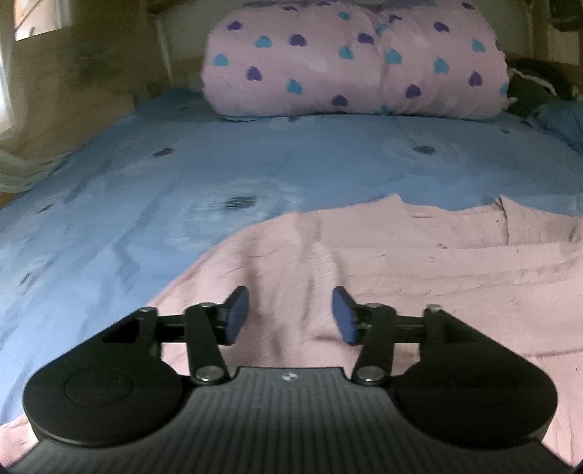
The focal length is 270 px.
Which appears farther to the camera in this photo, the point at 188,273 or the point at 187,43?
the point at 187,43

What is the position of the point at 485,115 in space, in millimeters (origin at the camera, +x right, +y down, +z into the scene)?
(546, -326, 575)

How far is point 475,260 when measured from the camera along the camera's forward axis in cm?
21.8

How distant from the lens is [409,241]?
252mm

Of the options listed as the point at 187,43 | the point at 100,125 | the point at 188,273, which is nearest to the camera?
the point at 188,273

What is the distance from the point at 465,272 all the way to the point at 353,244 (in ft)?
0.369

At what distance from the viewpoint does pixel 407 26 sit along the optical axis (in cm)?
50.3

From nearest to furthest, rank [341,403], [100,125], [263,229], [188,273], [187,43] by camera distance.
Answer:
[341,403], [188,273], [263,229], [100,125], [187,43]

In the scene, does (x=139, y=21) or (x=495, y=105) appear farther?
(x=139, y=21)

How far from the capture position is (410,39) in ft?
1.642

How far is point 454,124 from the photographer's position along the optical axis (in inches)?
23.04

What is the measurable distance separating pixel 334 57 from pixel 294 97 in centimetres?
14.9

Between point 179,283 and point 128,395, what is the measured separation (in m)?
0.203

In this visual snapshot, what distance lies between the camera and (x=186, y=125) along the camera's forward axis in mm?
824

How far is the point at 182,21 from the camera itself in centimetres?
100.3

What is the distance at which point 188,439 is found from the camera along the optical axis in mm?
38

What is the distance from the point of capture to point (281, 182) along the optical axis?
1.313ft

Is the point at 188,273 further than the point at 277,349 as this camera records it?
Yes

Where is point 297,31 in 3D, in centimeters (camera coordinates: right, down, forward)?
(1.3, -50.4, 55.6)

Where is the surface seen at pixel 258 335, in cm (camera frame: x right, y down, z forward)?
(-2.5, 7.7, 18.8)

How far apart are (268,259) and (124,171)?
51.0cm

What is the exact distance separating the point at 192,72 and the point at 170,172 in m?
1.021

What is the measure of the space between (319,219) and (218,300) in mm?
152
